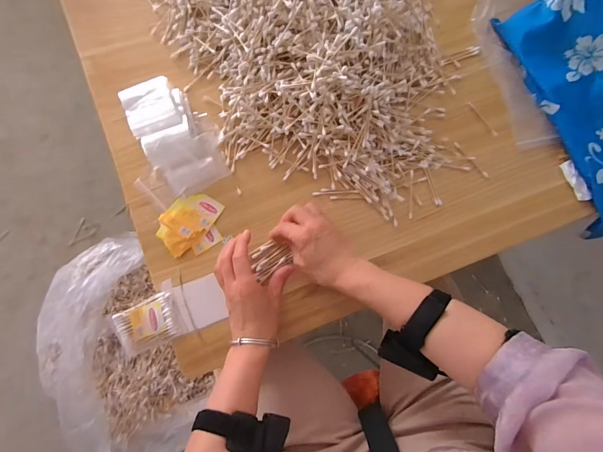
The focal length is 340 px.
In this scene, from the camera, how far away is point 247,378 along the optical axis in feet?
1.20

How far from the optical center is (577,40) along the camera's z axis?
472 mm

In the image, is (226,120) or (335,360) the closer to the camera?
(226,120)

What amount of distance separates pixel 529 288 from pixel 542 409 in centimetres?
60.1

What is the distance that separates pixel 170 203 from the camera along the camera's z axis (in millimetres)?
468

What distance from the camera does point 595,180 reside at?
0.45 m

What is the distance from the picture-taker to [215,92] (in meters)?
0.50

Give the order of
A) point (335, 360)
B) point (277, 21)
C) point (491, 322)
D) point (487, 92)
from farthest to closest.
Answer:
point (335, 360) > point (487, 92) > point (277, 21) > point (491, 322)

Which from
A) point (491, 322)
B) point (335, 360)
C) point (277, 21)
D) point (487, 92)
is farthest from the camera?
point (335, 360)

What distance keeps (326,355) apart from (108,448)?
51.4cm

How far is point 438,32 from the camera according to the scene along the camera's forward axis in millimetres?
524

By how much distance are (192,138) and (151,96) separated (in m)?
0.09

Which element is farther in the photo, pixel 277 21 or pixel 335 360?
pixel 335 360

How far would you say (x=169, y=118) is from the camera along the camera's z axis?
45.4 centimetres

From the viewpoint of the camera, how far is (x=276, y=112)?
1.547 feet

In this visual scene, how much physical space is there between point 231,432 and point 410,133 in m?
0.43

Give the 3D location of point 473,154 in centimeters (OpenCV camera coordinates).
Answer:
(24.4, -10.1, 48.8)

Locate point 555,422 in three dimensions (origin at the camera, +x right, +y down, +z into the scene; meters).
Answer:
(0.190, 0.147, 0.257)

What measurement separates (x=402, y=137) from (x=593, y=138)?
9.77 inches

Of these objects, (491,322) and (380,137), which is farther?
(380,137)

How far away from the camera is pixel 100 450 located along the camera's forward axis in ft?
2.37

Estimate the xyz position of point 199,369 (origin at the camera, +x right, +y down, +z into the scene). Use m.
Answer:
(-0.131, 0.185, 0.441)

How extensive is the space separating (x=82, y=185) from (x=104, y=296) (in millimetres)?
400
